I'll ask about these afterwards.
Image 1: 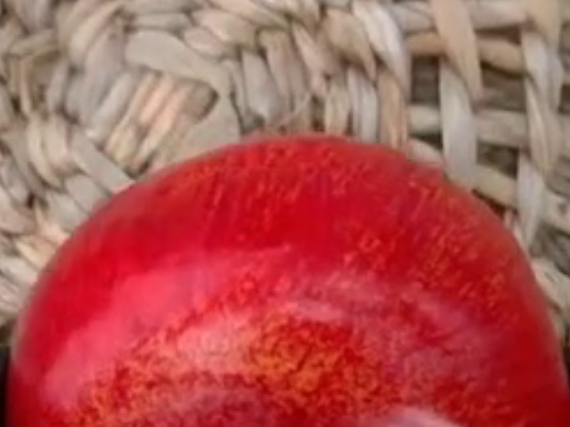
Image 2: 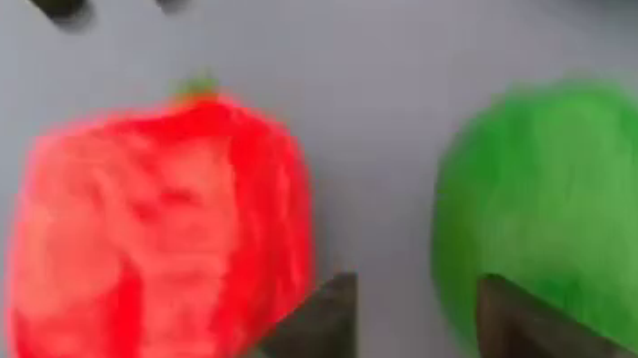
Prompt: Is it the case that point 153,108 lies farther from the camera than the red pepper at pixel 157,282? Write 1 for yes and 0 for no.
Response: 1

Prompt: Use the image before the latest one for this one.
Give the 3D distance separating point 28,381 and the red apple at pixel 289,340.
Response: The real-world distance between point 28,381 and the red apple at pixel 289,340 is approximately 31 mm.

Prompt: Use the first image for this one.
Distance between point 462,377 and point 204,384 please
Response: As the crow flies, point 462,377 to point 204,384 is 27 mm.

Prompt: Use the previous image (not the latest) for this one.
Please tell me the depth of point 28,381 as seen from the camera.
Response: From where the picture was taken, point 28,381 is about 83 mm away.

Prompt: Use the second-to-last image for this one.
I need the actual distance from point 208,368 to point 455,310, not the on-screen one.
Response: A string stretched from point 208,368 to point 455,310 would measure 27 mm.

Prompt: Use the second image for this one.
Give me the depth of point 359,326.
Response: The camera's distance to point 359,326 comes out to 171 mm.

